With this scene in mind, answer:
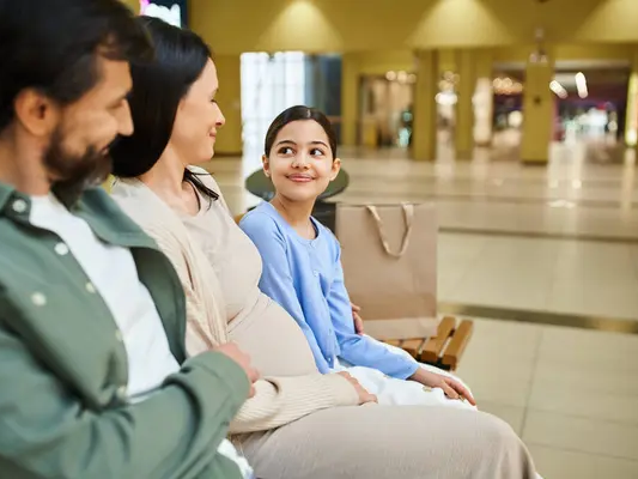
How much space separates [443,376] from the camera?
6.13ft

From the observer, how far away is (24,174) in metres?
0.86

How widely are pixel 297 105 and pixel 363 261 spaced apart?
82 cm

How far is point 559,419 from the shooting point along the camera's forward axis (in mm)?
2868

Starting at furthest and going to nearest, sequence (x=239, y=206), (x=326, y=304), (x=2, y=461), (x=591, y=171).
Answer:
(x=591, y=171) > (x=239, y=206) > (x=326, y=304) > (x=2, y=461)

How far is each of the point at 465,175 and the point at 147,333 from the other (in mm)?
14214

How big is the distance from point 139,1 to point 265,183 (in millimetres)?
2420

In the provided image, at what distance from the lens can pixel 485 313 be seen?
14.4 feet

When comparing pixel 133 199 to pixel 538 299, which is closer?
pixel 133 199

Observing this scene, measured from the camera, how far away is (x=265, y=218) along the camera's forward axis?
5.66ft

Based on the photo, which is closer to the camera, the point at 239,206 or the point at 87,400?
the point at 87,400

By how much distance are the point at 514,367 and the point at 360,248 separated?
139cm

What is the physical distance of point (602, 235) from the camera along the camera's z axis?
7251 mm

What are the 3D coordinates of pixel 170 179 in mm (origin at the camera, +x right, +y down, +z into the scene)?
(-291, -119, 1383)

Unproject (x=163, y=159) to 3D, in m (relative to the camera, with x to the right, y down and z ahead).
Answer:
(-0.30, -0.15, 1.36)

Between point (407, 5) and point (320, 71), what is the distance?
512 inches

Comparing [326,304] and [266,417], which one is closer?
[266,417]

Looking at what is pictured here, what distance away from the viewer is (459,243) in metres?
6.78

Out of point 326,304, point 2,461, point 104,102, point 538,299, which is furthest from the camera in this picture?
point 538,299

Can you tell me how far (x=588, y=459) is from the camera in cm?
254

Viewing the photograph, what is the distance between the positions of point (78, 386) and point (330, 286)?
115 cm

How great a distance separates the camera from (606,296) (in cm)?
484

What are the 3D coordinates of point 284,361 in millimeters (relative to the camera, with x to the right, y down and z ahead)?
(-70, 246, 1429)
